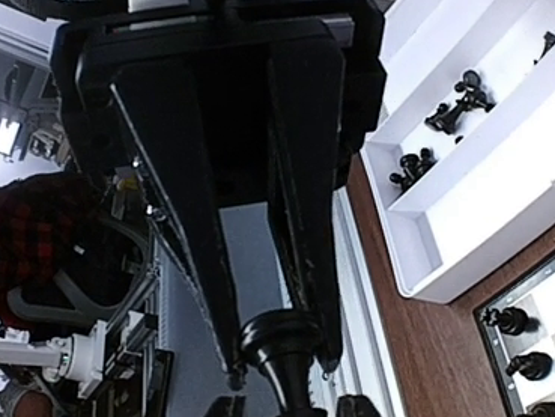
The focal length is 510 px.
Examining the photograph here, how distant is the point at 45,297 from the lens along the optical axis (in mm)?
1405

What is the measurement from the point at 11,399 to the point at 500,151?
111.8cm

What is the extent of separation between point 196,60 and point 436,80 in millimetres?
327

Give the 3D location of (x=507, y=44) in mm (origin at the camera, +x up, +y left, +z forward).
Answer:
(127, -185, 364)

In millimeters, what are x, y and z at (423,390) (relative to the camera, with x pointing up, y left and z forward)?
(-137, -107, 355)

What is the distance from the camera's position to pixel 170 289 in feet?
2.849

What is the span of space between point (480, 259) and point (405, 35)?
26.2cm

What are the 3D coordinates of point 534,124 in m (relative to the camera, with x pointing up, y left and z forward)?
(0.056, -0.182, 0.327)

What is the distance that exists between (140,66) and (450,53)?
0.330m

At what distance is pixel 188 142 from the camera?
11.5cm

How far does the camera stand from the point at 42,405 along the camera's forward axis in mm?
1031

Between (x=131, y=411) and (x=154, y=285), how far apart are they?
0.917ft

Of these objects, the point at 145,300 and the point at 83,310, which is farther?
the point at 83,310

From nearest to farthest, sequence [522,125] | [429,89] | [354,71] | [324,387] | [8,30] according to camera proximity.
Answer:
1. [354,71]
2. [522,125]
3. [429,89]
4. [324,387]
5. [8,30]

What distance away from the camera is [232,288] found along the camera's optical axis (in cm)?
10.9

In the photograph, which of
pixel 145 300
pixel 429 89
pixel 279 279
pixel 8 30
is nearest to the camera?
pixel 429 89

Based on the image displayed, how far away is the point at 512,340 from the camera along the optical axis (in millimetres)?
287

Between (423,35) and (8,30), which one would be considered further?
(8,30)

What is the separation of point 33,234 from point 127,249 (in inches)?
12.53

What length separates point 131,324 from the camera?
97.1cm

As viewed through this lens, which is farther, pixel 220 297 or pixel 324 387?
pixel 324 387

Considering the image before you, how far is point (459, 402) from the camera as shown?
0.324 metres

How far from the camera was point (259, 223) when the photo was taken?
64.9 centimetres
